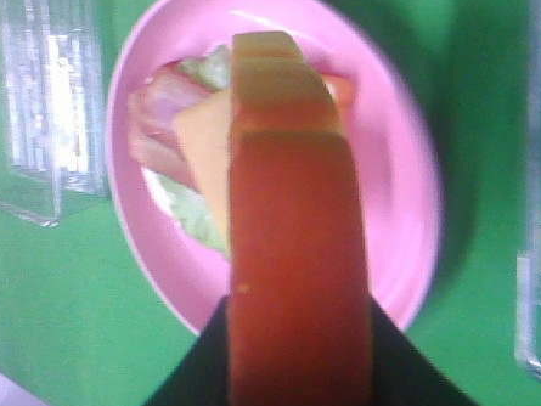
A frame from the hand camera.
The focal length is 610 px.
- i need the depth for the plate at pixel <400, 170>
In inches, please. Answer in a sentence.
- Seen from the camera, the plate at pixel <400, 170> lies at a depth of 11.8 inches.
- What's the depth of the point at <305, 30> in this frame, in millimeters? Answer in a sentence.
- The point at <305, 30> appears at a camera distance of 312 millimeters.
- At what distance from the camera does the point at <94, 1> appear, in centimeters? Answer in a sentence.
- The range from the camera to the point at <94, 1> is 42.5 centimeters.
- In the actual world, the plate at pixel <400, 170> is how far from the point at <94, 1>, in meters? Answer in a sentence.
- The direct distance between the plate at pixel <400, 170> and the point at <94, 1> works out to 0.258 meters.
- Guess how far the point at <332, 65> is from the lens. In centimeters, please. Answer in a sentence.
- Looking through the camera, the point at <332, 65> is about 30.6 centimeters away.
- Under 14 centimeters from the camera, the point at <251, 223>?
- Yes
